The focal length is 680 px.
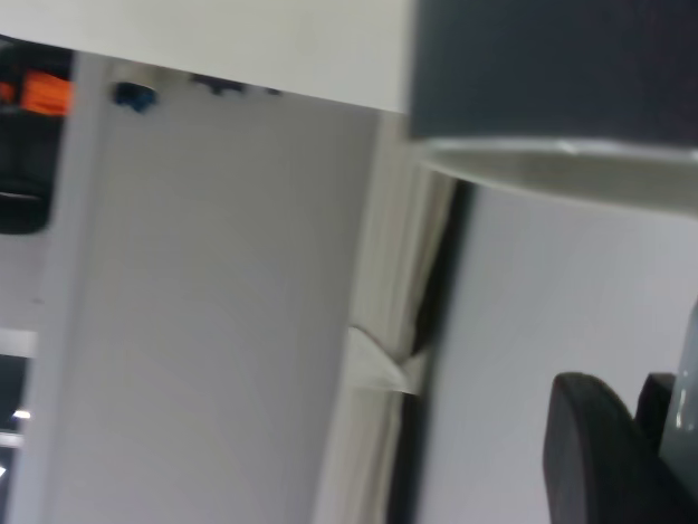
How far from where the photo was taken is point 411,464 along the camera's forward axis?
1.284 metres

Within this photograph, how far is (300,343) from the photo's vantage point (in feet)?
4.938

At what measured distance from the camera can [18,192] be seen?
3.444 m

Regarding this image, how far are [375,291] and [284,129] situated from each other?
17.03 inches

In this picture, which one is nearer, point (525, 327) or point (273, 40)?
point (273, 40)

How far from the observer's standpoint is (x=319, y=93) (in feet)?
1.975

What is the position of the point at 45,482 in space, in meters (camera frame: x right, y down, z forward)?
(-0.659, 0.479, 1.504)

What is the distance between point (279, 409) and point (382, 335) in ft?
1.329

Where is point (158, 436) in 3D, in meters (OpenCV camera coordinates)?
(-0.418, 0.382, 1.508)

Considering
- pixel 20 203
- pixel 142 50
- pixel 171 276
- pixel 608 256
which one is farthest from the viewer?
pixel 20 203

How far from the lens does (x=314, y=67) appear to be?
1.661ft

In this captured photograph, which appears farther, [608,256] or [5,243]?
[5,243]

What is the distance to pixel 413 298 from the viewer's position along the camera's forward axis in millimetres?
1213

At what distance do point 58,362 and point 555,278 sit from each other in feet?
3.660

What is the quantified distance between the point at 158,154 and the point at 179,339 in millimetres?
397

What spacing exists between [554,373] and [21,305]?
4.300m

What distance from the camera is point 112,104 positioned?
1443mm

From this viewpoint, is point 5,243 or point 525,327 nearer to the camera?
point 525,327

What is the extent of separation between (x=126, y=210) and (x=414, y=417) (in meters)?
0.742

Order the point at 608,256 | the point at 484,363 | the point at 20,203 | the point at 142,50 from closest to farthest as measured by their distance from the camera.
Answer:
the point at 142,50
the point at 608,256
the point at 484,363
the point at 20,203

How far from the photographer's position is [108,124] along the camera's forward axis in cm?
145.0

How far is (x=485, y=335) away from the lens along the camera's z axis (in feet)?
3.361

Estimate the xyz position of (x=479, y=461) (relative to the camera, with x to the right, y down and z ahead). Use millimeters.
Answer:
(188, 288, 984)
